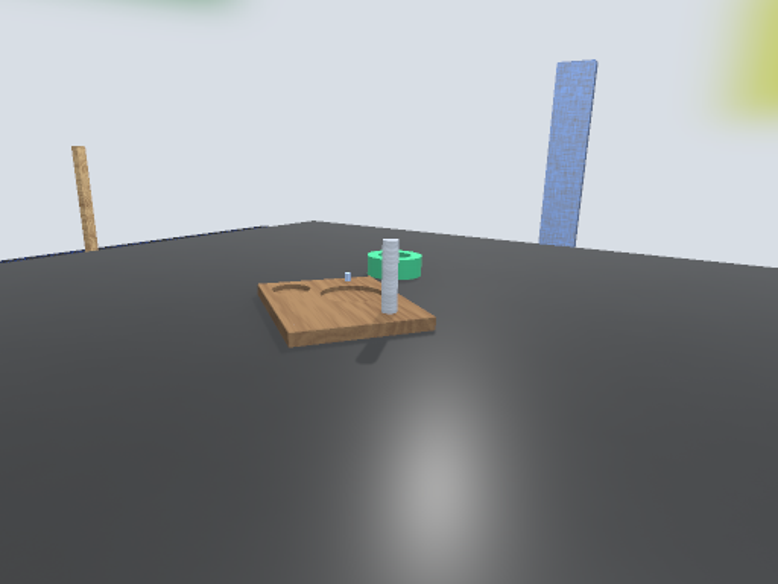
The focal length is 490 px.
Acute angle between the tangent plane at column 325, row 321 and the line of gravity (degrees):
89°
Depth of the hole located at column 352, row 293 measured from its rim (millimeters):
4 mm
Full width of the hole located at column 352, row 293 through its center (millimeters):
48 mm
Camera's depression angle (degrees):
15°
